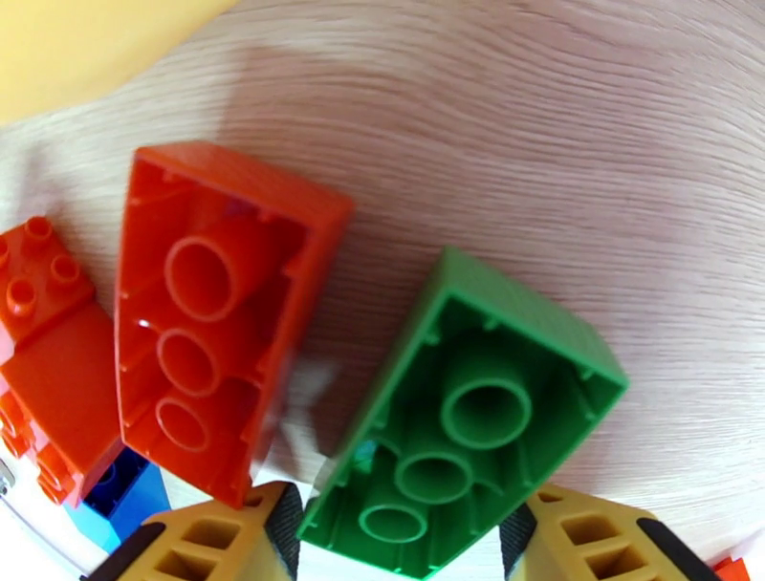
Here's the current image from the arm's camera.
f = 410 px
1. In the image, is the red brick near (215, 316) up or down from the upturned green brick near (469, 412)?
up
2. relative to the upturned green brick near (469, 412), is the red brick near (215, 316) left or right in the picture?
left
